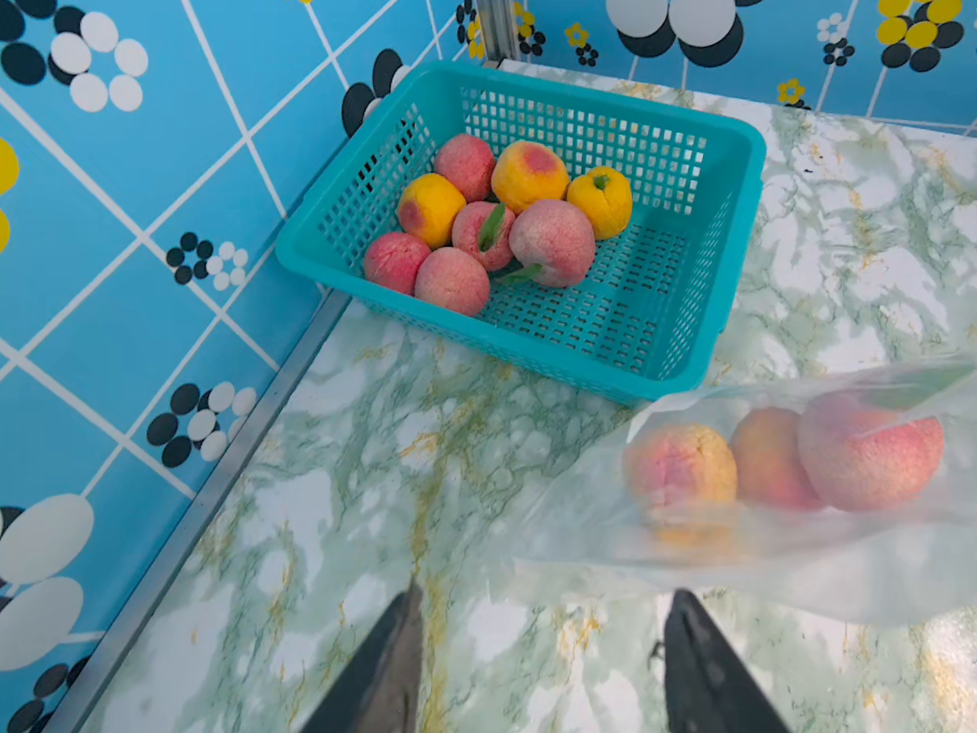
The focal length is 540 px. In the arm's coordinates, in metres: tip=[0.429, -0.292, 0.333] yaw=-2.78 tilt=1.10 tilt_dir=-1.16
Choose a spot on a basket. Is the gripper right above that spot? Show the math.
Basket: at (750, 160)
Where the gripper would land: (587, 701)
Offset right in the picture ≈ 0.158 m
Offset up in the picture ≈ 0.342 m
Picture right, in the arm's axes = (cos(yaw), sin(yaw)) = (cos(-2.78), sin(-2.78)) = (-0.935, -0.354)
Picture up, in the arm's axes = (-sin(yaw), cos(yaw)) = (0.354, -0.935)
Move = offset right × picture right + offset up × picture up = 0.158 × (-0.935, -0.354) + 0.342 × (0.354, -0.935) = (-0.027, -0.376) m
Goal = tip + move = (0.429, -0.292) + (-0.027, -0.376) = (0.402, -0.668) m
Length of the move = √((-0.027)² + (-0.376)²) = 0.377 m
Lined up (within 0.02 m)? 0.377 ≥ 0.02, so no
